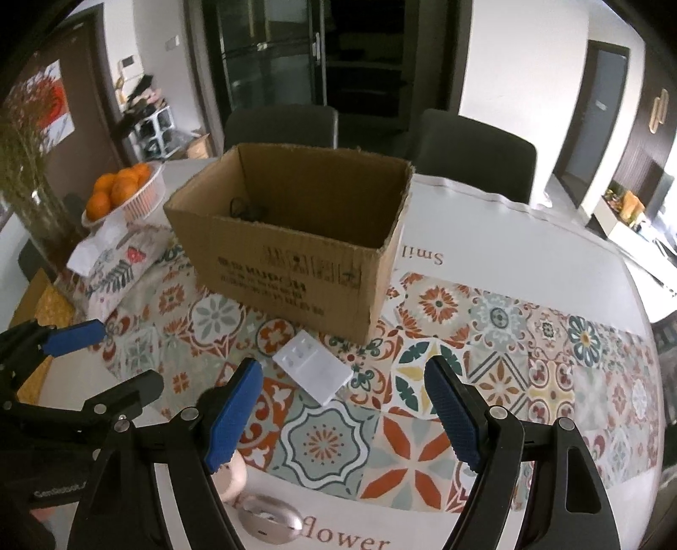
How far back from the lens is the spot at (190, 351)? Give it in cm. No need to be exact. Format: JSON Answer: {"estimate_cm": 28}
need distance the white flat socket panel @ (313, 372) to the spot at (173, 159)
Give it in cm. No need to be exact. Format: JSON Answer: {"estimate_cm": 190}
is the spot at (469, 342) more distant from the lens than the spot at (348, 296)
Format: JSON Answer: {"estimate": true}
